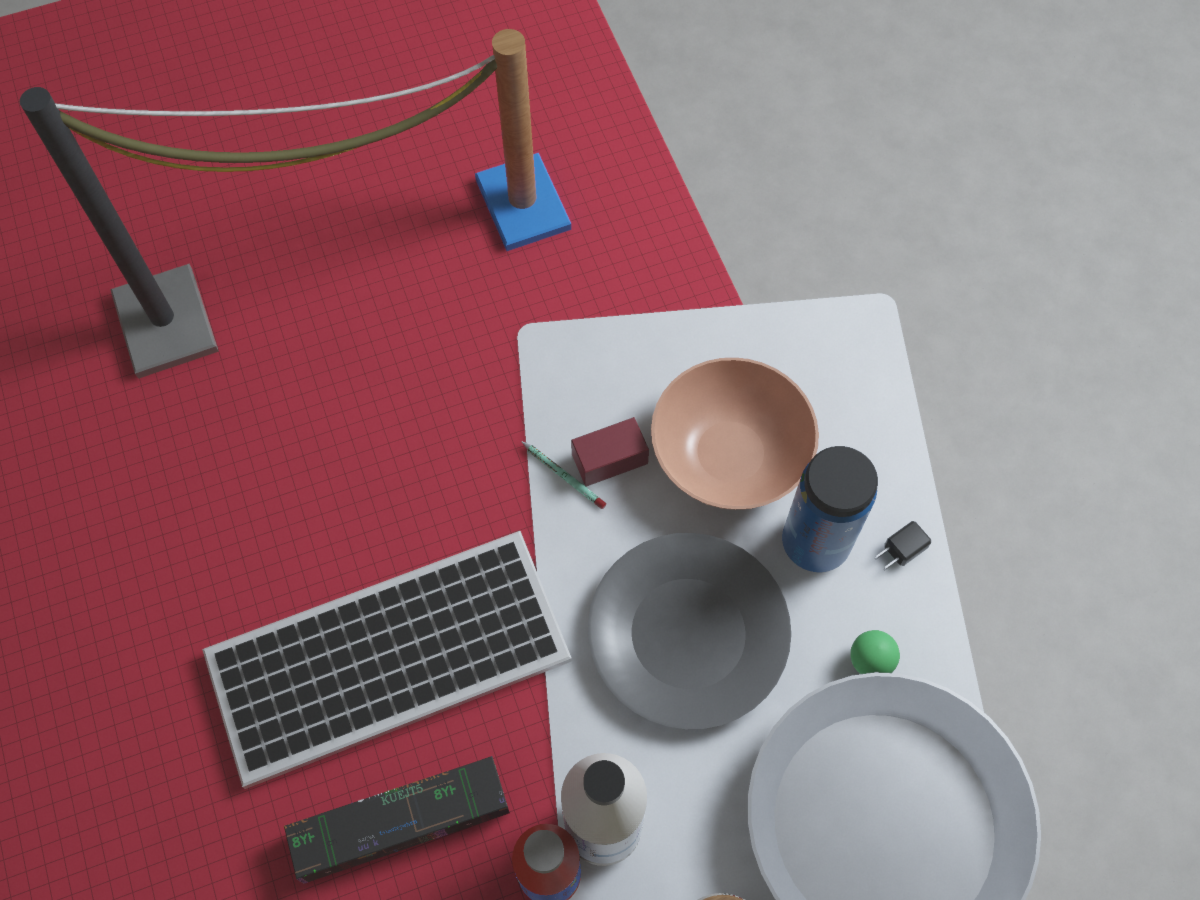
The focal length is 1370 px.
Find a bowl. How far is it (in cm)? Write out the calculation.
Position in the image: (734, 433)
Opposite edges: (694, 498), (772, 367)
Apparent span = sqrt((772 - 694)^2 + (498 - 367)^2) = 152 px
True span: about 14.7 cm
Distance = focal length * true span / apparent span = 1370 * 14.7 / 152 = 132.5 cm
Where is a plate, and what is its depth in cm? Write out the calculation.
Position in the image: (689, 631)
Opposite edges: (588, 631), (790, 631)
Apparent span = 790 - 588 = 202 px
True span: about 17.9 cm
Distance = focal length * true span / apparent span = 1370 * 17.9 / 202 = 121.4 cm
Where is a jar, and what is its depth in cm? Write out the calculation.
Position in the image: (829, 508)
Opposite edges: (794, 496), (865, 521)
Apparent span = sqrt((865 - 794)^2 + (521 - 496)^2) = 75 px
True span: about 6.2 cm
Distance = focal length * true span / apparent span = 1370 * 6.2 / 75 = 113.3 cm
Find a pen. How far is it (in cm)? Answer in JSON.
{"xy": [565, 475], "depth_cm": 128.9}
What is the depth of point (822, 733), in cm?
119.2
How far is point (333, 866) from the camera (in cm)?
112.2
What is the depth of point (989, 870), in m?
1.145
